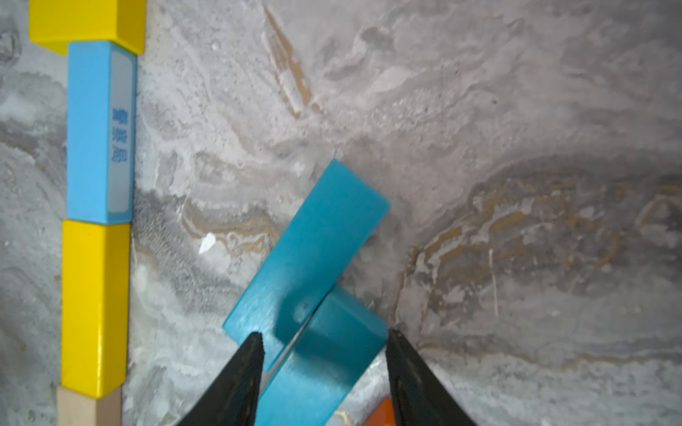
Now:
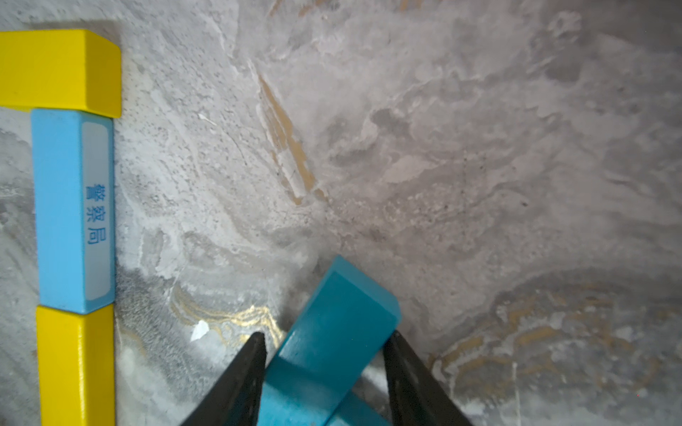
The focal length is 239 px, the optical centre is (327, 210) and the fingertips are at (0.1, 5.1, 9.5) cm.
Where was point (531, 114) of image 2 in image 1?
[498, 21]
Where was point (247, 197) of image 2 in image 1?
[252, 115]
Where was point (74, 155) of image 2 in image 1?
[104, 80]
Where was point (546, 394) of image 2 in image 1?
[519, 276]
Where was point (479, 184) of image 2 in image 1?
[454, 87]
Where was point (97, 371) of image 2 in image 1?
[114, 281]
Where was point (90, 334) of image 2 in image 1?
[110, 244]
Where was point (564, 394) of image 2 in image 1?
[535, 276]
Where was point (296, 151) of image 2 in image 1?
[295, 71]
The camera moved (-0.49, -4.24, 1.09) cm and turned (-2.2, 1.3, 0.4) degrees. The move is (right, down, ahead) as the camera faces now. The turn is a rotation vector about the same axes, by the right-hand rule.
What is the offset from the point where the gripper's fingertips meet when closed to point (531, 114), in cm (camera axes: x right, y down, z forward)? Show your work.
Match in image 1: (498, 21)
Lens distortion: small
Corrected for the turn = (498, 21) rotated by (2.2, -1.3, -0.4) degrees = (494, 8)
Parallax in y = 8 - 114 = -106 px
Pixels from centre = 8 - 210 = -202 px
Depth = (focal length · move down - pixels from centre · move ahead) / parallax = (239 · (-4.24) - (-202) · 1.09) / (-106) = (-1013.36 - (-220.18)) / (-106) = -793.18 / (-106) = 7.5 cm
Right of the camera ≈ 6.4 cm
Down from the camera ≈ -2.8 cm
From the fingertips = (right, down, depth) - fingertips = (6.4, -2.8, 7.5) - (0.1, 5.1, 9.5) = (6.3, -7.9, -2.0) cm
Is that point where the fingertips would close? no
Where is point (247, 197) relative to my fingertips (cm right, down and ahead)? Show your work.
Match in image 1: (252, 115)
Lens distortion: small, but non-square pixels can throw off triangulation
Depth by eye ≈ 10.4 cm
Right of the camera = (x - centre x) · depth / focal length = (247 - 327) · 10.4 / 239 = -3.5 cm
Down from the camera = (y - centre y) · depth / focal length = (197 - 210) · 10.4 / 239 = -0.6 cm
From the fingertips = (right, down, depth) - fingertips = (-3.5, -0.6, 10.4) - (0.1, 5.1, 9.5) = (-3.6, -5.7, 0.9) cm
Is that point where the fingertips would close? no
